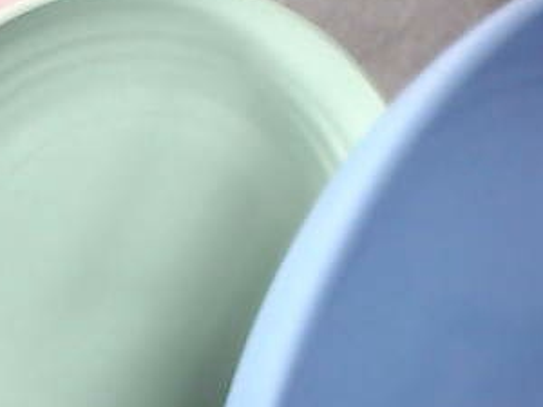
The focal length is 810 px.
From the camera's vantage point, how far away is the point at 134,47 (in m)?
0.244

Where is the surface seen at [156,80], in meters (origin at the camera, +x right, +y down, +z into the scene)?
(-0.035, -0.038, 0.251)

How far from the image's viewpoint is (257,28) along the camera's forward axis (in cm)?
25.5

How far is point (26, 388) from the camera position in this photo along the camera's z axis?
0.802 ft

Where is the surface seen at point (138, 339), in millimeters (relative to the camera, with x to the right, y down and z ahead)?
(-43, 44, 263)

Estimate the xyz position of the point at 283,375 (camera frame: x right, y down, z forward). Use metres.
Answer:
(0.001, 0.021, 0.099)

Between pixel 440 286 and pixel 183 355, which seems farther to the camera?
pixel 183 355

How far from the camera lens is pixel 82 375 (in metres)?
0.254

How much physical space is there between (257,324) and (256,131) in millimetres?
168

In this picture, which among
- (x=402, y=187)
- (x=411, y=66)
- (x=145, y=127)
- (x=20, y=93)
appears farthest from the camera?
(x=411, y=66)

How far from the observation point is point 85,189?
0.249 meters

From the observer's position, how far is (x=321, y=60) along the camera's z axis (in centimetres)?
26.5

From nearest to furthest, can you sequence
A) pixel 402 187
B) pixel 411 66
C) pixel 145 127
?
pixel 402 187 → pixel 145 127 → pixel 411 66

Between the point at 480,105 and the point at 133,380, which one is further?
the point at 133,380

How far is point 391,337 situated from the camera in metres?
0.153

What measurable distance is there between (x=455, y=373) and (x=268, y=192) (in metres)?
0.122

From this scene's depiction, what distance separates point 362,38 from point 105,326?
7.85 inches

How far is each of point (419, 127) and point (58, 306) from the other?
0.164 m

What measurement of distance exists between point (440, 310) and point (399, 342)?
12mm

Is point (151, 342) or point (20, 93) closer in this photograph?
point (20, 93)

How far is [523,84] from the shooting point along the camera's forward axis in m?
0.158

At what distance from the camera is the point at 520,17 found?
0.461 feet
